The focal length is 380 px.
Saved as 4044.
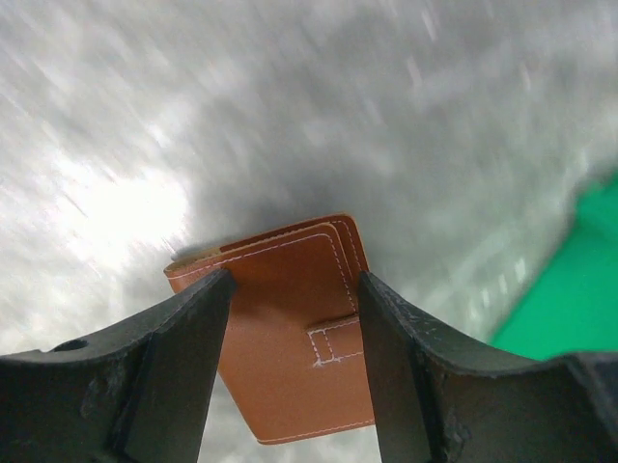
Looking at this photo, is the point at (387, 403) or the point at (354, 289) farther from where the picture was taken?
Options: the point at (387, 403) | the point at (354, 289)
the point at (354, 289)
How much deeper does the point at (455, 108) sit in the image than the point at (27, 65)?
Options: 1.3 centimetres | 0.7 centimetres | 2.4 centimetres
2.4 centimetres
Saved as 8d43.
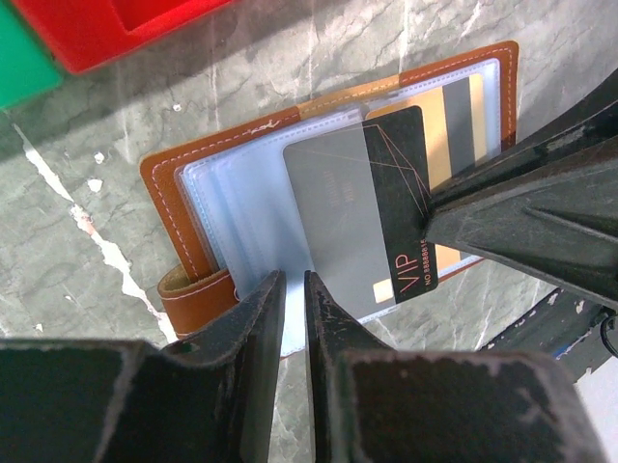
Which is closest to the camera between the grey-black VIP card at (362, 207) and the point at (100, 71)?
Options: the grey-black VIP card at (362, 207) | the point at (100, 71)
the point at (100, 71)
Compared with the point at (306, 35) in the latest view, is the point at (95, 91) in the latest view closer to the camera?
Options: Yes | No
Yes
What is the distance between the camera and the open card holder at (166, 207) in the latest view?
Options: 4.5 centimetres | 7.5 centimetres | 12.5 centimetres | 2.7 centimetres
12.5 centimetres
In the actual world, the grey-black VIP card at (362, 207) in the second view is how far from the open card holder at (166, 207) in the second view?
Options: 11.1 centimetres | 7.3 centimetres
7.3 centimetres
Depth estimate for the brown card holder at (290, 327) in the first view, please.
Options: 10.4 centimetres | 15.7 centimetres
15.7 centimetres
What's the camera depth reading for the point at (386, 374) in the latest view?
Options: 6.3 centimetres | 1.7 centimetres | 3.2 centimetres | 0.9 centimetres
3.2 centimetres
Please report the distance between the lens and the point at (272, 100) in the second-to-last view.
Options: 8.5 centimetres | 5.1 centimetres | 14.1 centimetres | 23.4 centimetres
14.1 centimetres
